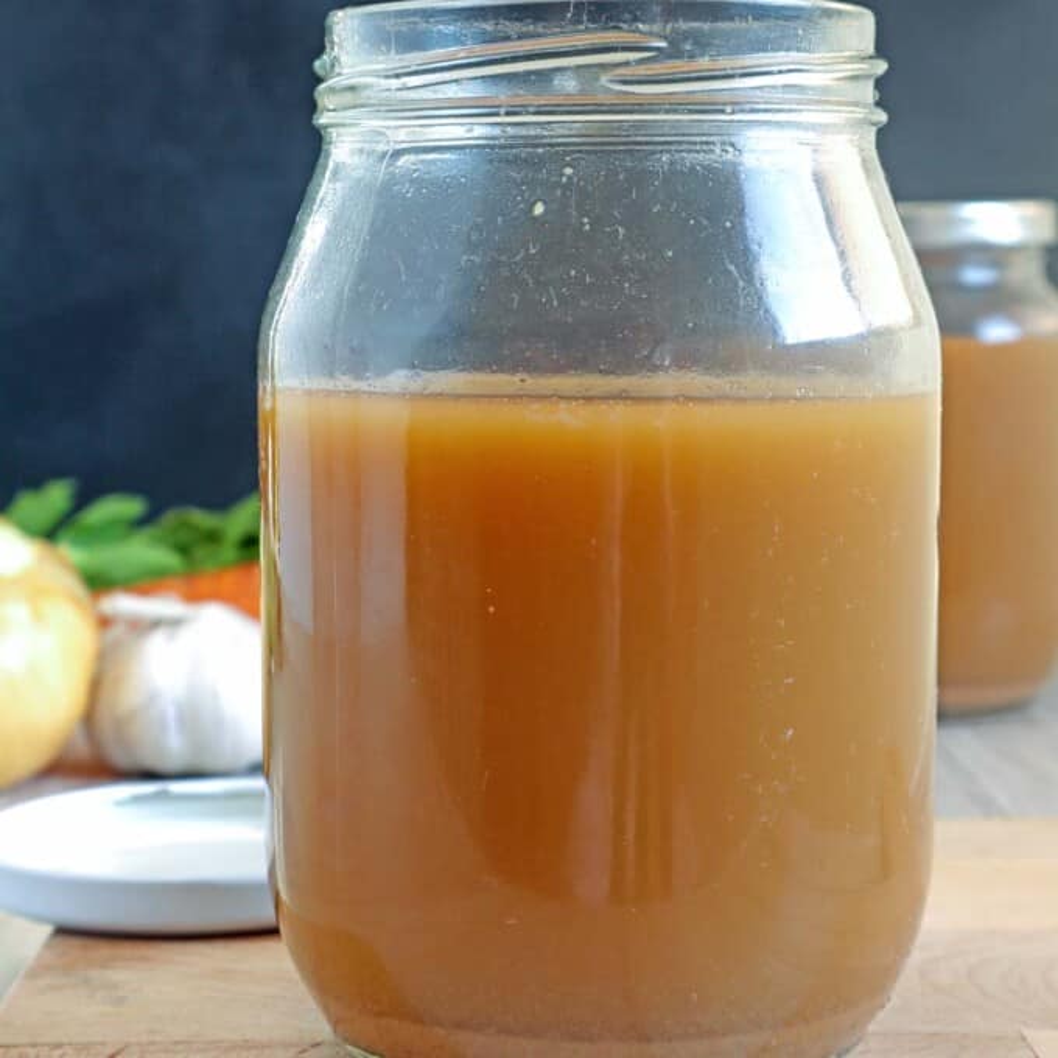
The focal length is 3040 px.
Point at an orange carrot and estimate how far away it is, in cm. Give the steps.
Location: (212, 587)
Opposite edges: (97, 593), (260, 587)
Size in the image = √((260 - 97)² + (593 - 587)²) = 163 px
Real size ≈ 4.8 cm
Distance = focal length · real size / size in the image = 3040 · 4.8 / 163 = 89.5 cm
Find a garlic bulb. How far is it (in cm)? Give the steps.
Location: (178, 688)
Opposite edges: (143, 598), (210, 774)
Size in the image = √((210 - 143)² + (774 - 598)²) = 188 px
Real size ≈ 4.9 cm
Distance = focal length · real size / size in the image = 3040 · 4.9 / 188 = 79.2 cm
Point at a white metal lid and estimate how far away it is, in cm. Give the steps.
Location: (980, 223)
Opposite edges: (904, 224), (1057, 221)
Size in the image = √((1057 - 904)² + (224 - 221)²) = 153 px
Real size ≈ 4.1 cm
Distance = focal length · real size / size in the image = 3040 · 4.1 / 153 = 81.5 cm
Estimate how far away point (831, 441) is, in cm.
53.2
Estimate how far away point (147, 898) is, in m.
0.617
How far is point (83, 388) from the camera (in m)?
1.108
